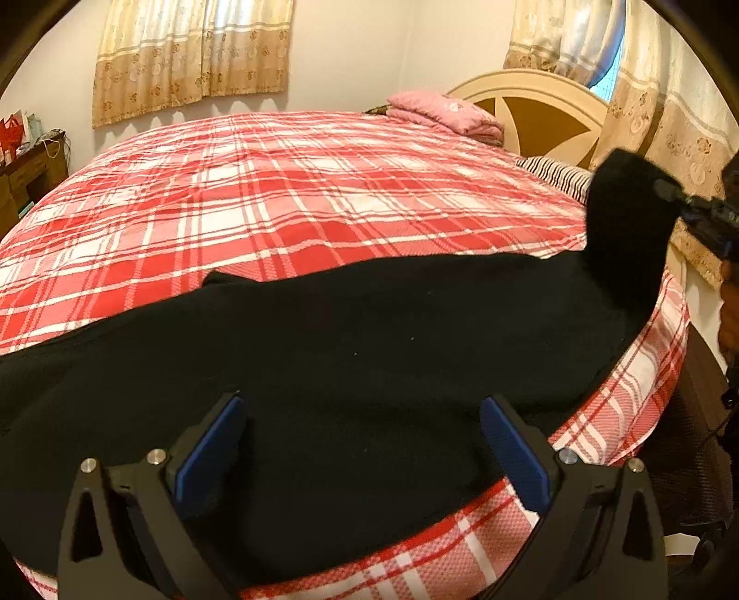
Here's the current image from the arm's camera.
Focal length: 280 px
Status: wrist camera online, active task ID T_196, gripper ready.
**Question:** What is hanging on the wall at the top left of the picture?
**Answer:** It is a pair of beige patterned curtains.

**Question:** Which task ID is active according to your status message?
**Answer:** T_196

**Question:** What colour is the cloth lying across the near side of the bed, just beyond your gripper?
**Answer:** Black

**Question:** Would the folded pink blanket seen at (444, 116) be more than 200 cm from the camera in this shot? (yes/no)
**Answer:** no

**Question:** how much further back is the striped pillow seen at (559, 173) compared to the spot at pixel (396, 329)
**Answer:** 57.3 cm

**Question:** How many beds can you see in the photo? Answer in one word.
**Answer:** One

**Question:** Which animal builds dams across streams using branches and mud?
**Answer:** The beaver

